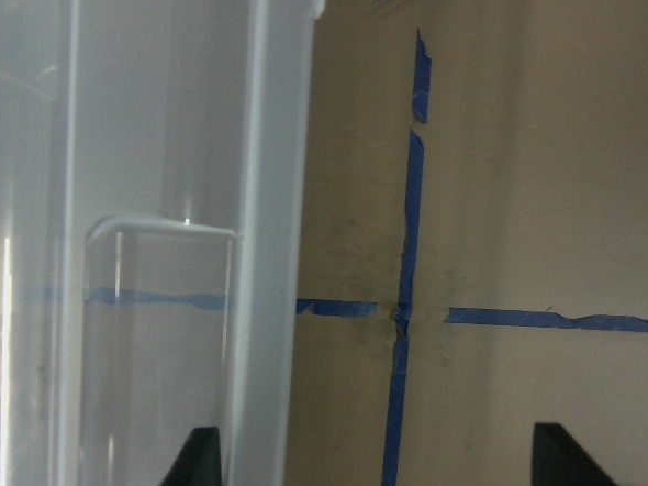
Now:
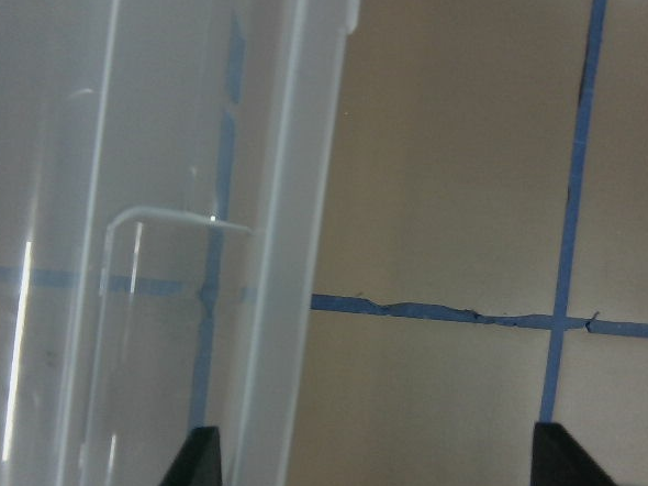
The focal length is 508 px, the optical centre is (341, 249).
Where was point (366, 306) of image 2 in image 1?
[556, 319]
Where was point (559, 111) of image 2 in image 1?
out of view
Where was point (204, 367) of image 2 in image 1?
[400, 385]
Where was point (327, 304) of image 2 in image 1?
[518, 318]
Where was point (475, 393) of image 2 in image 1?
out of view
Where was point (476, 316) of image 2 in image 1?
out of view
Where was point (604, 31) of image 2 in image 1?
out of view
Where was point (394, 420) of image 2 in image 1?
[585, 432]
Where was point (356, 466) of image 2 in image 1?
hidden
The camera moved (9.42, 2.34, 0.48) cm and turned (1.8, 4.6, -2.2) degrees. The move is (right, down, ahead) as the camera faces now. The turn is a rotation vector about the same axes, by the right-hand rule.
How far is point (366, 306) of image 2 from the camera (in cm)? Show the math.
Same point in image 1: (556, 319)
Lens distortion: small
Without the rotation = (556, 319) rotated by (-1.8, -4.6, 2.2) degrees = (507, 340)
Parallax in x = 507 - 366 = 141 px
Pixels from centre = 507 - 341 = 166 px
Depth = (focal length · move right - pixels from centre · move ahead) / parallax = (508 · 9.42 - 166 · 0.48) / 141 = (4785.36 - 79.68) / 141 = 4705.68 / 141 = 33.4 cm
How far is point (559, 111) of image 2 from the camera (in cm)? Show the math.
Same point in image 1: out of view, so can't triangulate
Depth ≈ 34.2 cm
